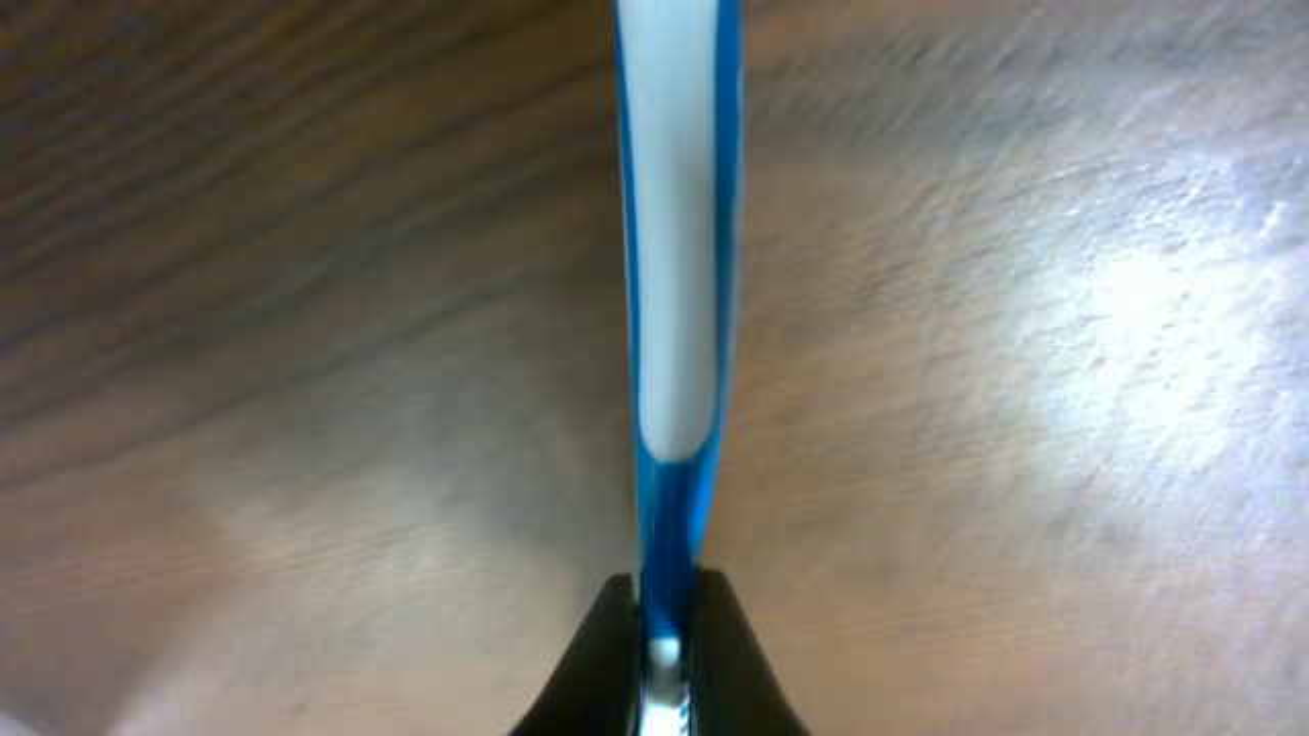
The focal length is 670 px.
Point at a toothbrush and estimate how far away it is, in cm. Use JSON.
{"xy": [680, 33], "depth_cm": 5.8}
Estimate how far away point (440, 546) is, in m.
0.103
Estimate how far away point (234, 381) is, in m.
0.089
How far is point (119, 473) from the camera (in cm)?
10.2
